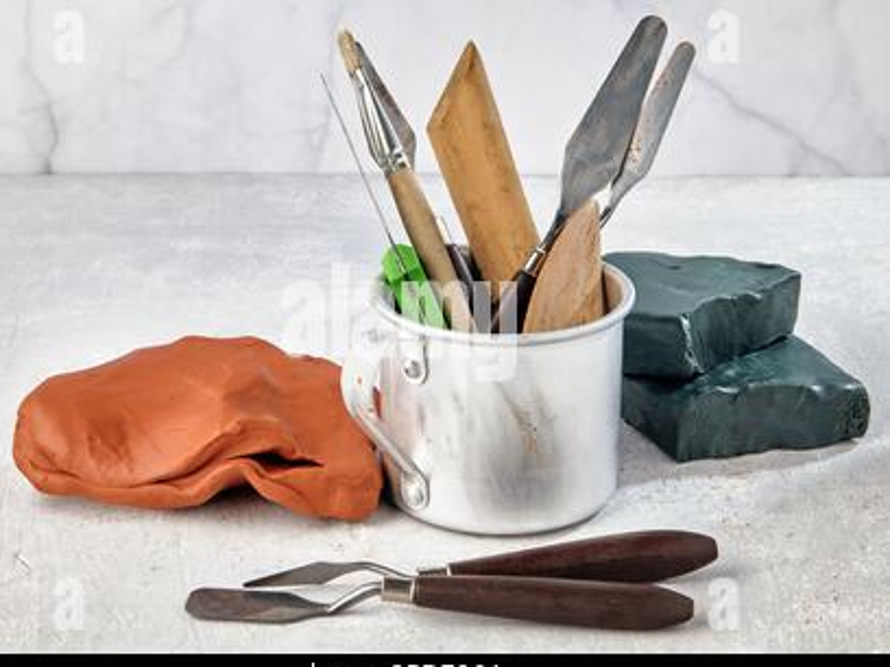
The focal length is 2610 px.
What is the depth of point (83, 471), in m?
0.942
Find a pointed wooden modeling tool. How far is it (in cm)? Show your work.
Position in the image: (480, 171)
Endpoints: (467, 44), (509, 280)
Size in the image = sqrt((509 - 467)**2 + (280 - 44)**2) = 240 px
Real size ~ 8.6 cm
Distance from the camera = focal length * real size / size in the image = 2610 * 8.6 / 240 = 93.5 cm
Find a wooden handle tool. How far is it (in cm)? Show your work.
Position in the image: (402, 177)
Endpoints: (345, 31), (465, 330)
Size in the image = sqrt((465 - 345)**2 + (330 - 31)**2) = 322 px
Real size ~ 11.3 cm
Distance from the camera = focal length * real size / size in the image = 2610 * 11.3 / 322 = 91.6 cm
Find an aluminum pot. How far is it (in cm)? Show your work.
Position in the image: (494, 417)
Endpoints: (350, 413), (618, 421)
Size in the image = sqrt((618 - 350)**2 + (421 - 413)**2) = 268 px
Real size ~ 9.4 cm
Distance from the camera = focal length * real size / size in the image = 2610 * 9.4 / 268 = 91.5 cm
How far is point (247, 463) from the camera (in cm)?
93.7
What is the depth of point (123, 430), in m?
0.956
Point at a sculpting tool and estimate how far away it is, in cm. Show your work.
Position in the image: (395, 253)
Endpoints: (321, 75), (430, 325)
Size in the image = sqrt((430 - 321)**2 + (325 - 75)**2) = 273 px
Real size ~ 9.7 cm
Distance from the camera = focal length * real size / size in the image = 2610 * 9.7 / 273 = 92.7 cm
